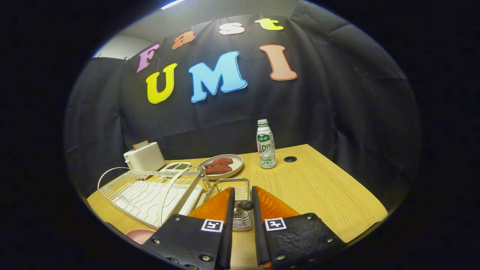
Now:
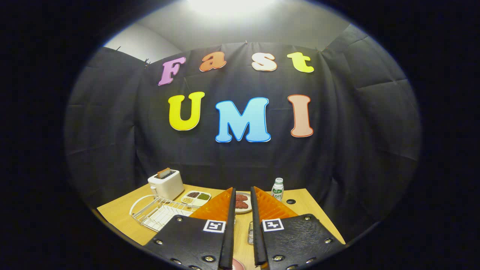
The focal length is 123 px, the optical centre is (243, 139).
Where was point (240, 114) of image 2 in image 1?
[212, 69]
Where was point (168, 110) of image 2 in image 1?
[146, 89]
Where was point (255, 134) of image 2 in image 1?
[230, 83]
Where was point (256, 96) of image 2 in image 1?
[226, 52]
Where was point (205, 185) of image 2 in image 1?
[189, 157]
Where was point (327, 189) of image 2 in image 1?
[336, 147]
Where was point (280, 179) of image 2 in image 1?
[263, 120]
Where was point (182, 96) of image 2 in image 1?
[157, 73]
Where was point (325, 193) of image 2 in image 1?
[335, 151]
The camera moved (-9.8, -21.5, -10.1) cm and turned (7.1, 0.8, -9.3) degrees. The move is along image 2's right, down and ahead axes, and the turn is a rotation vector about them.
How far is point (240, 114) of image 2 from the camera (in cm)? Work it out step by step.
Same point in image 1: (212, 69)
Lens distortion: too large to triangulate
Depth ≈ 72.6 cm
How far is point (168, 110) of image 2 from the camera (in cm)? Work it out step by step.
Same point in image 1: (146, 89)
Lens distortion: too large to triangulate
Depth ≈ 76.4 cm
